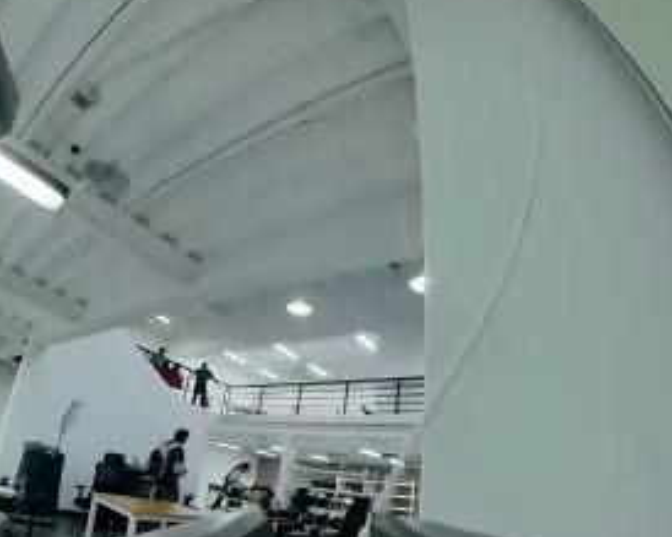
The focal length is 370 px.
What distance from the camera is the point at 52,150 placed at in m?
1.625

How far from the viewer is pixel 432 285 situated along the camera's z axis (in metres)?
0.260

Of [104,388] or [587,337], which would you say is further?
[104,388]

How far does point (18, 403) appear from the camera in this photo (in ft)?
10.202

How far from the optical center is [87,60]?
4.114 ft

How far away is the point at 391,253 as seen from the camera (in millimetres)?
1743

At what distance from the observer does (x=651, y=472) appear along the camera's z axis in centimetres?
13.3

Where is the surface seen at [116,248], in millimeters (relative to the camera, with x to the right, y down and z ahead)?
(-1496, -180, 2342)

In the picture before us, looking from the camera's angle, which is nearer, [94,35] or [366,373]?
[94,35]

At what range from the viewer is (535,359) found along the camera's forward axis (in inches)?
7.74

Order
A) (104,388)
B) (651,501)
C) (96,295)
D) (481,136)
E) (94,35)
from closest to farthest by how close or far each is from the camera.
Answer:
(651,501) < (481,136) < (94,35) < (96,295) < (104,388)

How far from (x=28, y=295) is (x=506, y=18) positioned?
378.5 centimetres

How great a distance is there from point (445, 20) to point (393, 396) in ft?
13.936

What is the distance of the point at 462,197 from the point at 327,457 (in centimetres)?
465.6

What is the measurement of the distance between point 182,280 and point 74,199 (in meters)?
0.835

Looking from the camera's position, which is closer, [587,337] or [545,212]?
[587,337]

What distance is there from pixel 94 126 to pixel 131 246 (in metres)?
0.759

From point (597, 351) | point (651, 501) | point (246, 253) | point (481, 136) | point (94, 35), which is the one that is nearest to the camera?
point (651, 501)

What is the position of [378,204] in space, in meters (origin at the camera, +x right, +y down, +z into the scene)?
(0.210, -0.317, 1.844)

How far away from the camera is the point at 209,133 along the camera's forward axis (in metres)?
1.574

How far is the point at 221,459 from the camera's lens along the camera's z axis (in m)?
4.251

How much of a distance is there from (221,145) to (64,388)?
373.0cm

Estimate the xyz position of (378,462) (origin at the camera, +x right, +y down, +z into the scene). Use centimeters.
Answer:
(55.4, 238.5, 415.2)
